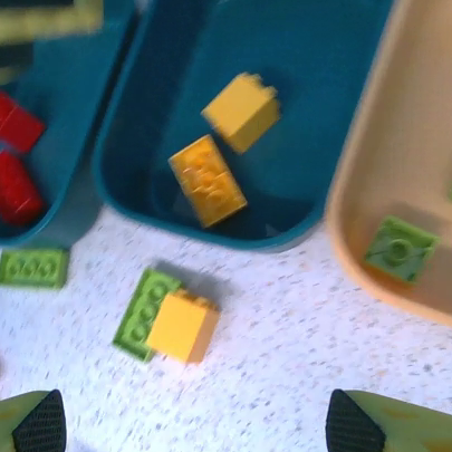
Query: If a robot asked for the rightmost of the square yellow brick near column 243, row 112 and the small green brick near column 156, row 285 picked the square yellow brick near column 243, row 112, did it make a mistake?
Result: No.
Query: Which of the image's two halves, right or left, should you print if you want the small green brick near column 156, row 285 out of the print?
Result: Right.
